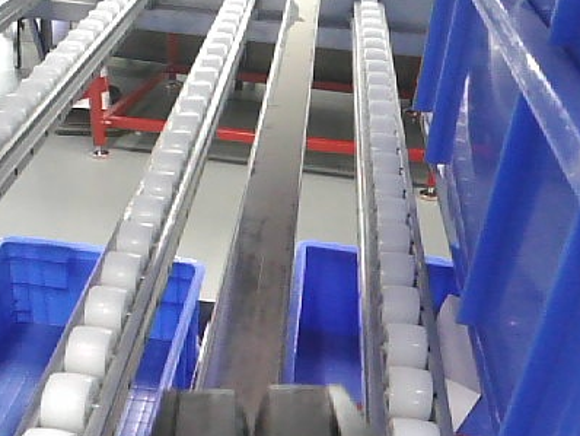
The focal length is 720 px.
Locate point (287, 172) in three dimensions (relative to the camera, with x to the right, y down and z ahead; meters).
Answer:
(-0.002, -0.034, 0.534)

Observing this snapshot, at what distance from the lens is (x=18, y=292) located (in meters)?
1.052

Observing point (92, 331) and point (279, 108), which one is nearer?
point (92, 331)

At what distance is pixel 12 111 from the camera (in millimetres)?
644

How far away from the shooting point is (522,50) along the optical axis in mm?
306

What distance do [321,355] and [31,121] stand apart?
65.7cm

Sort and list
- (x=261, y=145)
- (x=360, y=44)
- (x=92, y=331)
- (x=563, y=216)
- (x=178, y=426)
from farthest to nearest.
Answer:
(x=360, y=44), (x=261, y=145), (x=92, y=331), (x=563, y=216), (x=178, y=426)

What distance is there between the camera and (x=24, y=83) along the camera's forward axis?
69.7 cm

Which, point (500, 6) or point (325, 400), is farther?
point (500, 6)

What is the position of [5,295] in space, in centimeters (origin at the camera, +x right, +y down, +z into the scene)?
(-42.1, 11.4, 104.1)

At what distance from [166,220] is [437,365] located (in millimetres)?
219

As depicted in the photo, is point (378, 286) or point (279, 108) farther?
point (279, 108)

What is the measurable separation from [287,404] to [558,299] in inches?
7.15

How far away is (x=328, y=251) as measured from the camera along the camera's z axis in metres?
1.150

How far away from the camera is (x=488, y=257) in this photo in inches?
14.20

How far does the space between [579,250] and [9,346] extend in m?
0.961

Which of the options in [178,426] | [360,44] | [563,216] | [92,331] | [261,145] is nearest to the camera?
[178,426]

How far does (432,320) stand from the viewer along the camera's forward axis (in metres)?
0.437

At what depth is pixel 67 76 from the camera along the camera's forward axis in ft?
2.364

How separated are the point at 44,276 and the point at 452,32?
0.744 metres

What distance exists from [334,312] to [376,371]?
785mm

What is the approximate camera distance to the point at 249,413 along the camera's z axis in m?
0.299

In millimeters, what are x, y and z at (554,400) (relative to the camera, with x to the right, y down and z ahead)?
(98, 68, 275)
